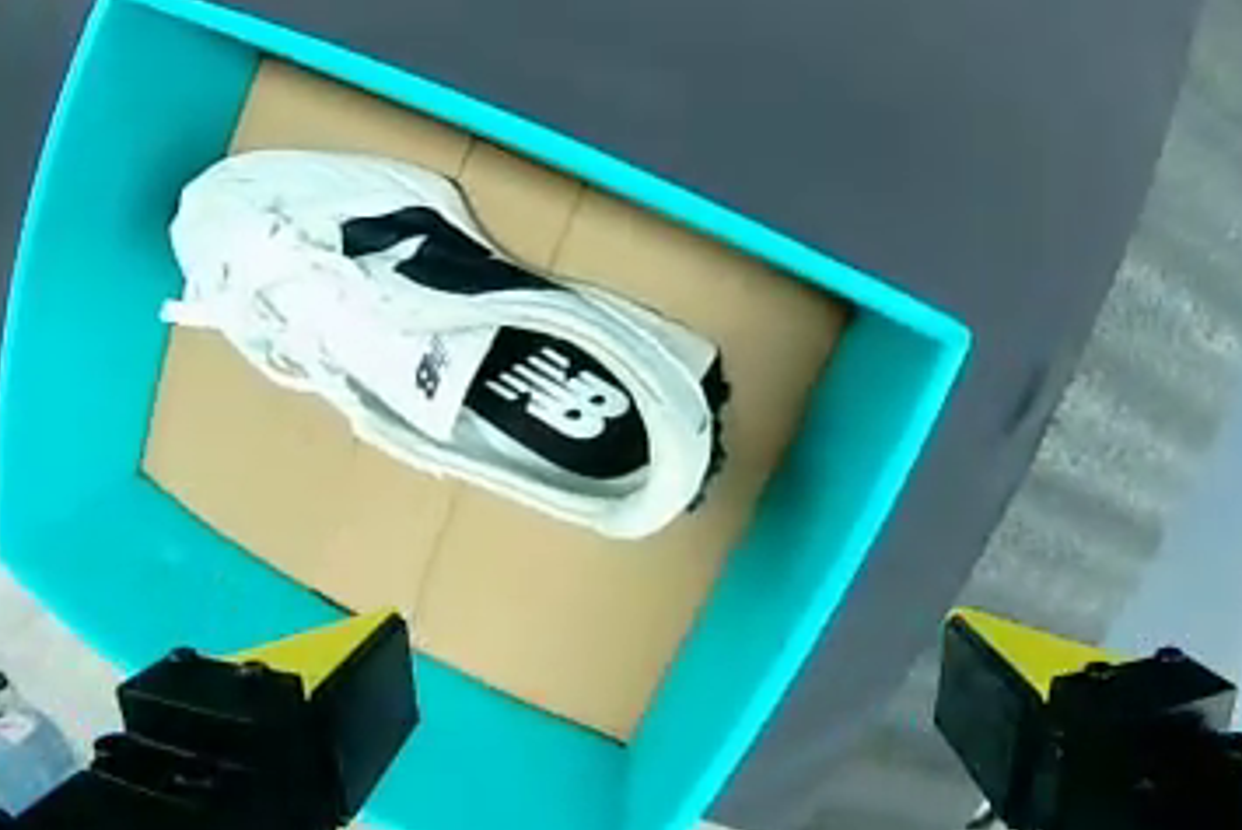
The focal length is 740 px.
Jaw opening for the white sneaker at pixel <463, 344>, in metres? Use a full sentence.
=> The width across the white sneaker at pixel <463, 344> works out to 0.092 metres.
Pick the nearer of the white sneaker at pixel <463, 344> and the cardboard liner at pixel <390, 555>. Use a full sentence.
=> Of the white sneaker at pixel <463, 344> and the cardboard liner at pixel <390, 555>, nearest the camera position is the white sneaker.
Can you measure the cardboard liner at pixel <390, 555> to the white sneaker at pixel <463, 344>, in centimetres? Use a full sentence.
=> Measured point to point, the cardboard liner at pixel <390, 555> and the white sneaker at pixel <463, 344> are 18.1 centimetres apart.
